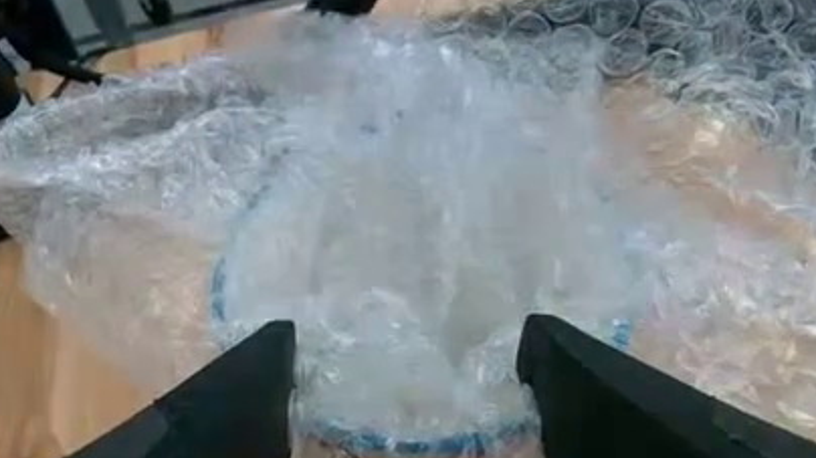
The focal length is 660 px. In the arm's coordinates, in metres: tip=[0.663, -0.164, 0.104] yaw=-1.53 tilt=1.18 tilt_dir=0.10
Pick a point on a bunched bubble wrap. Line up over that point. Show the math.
Bunched bubble wrap: pixel (404, 396)
Where the gripper would land: (424, 370)
Offset right in the picture ~ -0.003 m
Offset up in the picture ~ -0.005 m
Picture right, in the arm's axes = (cos(yaw), sin(yaw)) = (cos(-1.53), sin(-1.53)) = (0.041, -0.999)
Picture up, in the arm's axes = (-sin(yaw), cos(yaw)) = (0.999, 0.041)
Move = offset right * picture right + offset up * picture up = -0.003 * (0.041, -0.999) + (-0.005) * (0.999, 0.041) = (-0.005, 0.003) m
Goal = tip + move = (0.663, -0.164) + (-0.005, 0.003) = (0.658, -0.161) m
Length of the move = sqrt((-0.005)**2 + 0.003**2) = 0.006 m
Already lined up (within 0.02 m)? 0.006 < 0.02, so yes
